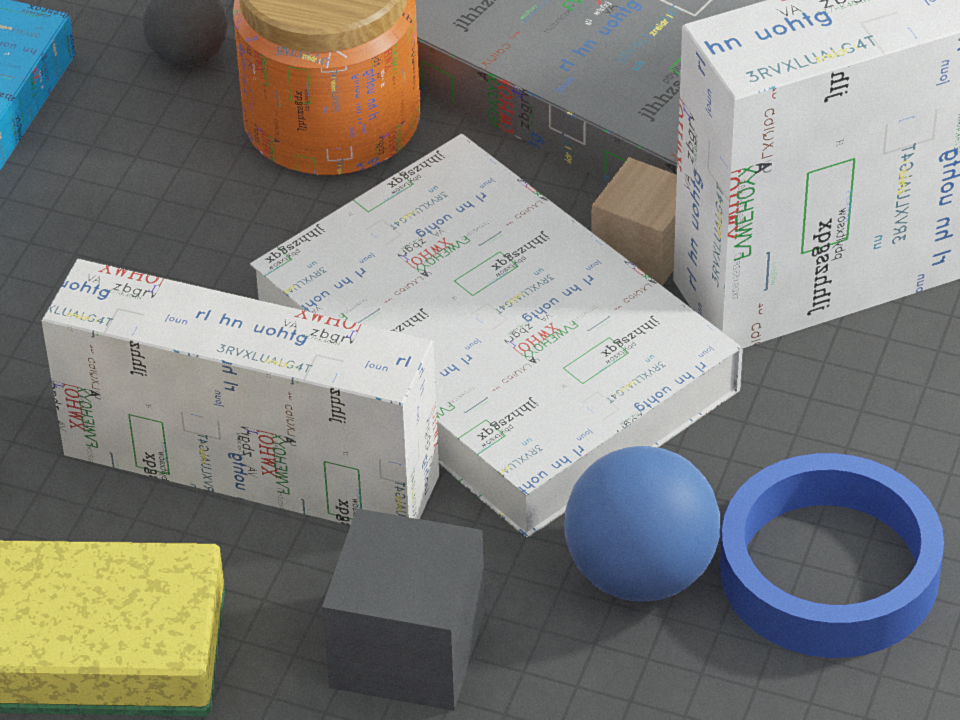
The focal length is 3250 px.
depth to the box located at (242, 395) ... 1.40 meters
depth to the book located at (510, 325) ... 1.48 meters
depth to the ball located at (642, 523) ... 1.36 meters
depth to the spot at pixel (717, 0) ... 1.63 meters
